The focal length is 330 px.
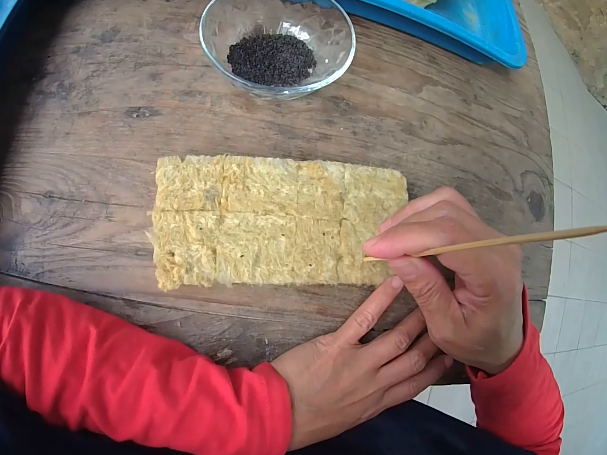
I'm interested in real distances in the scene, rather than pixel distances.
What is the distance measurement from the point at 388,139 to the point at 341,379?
0.541 ft

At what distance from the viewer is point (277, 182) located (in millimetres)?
181

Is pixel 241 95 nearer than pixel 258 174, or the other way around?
pixel 258 174

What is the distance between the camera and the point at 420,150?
23.0 cm

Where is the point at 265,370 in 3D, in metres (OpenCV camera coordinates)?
(-0.021, 0.082, 0.173)

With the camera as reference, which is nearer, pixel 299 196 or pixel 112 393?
pixel 112 393

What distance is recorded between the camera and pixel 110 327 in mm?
147

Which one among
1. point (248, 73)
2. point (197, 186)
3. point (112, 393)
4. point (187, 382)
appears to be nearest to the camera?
point (112, 393)

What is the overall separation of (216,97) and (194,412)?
0.191 meters

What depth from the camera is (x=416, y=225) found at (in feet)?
0.455

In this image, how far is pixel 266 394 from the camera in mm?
159

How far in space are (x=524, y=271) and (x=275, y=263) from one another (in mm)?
232

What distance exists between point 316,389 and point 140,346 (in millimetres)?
103

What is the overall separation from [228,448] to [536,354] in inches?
8.37

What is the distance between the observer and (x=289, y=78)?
0.653ft

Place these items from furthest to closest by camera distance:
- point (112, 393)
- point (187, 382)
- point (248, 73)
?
point (248, 73)
point (187, 382)
point (112, 393)

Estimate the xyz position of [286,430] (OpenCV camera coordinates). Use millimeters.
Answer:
(-9, 112, 155)

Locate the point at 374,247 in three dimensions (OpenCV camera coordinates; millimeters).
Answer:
(33, 9, 148)

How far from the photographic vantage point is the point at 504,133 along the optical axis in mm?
254

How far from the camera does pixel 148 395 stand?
0.436 feet

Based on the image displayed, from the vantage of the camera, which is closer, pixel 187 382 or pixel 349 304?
pixel 187 382

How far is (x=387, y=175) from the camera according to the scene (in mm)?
200

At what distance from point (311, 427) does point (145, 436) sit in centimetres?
9.6
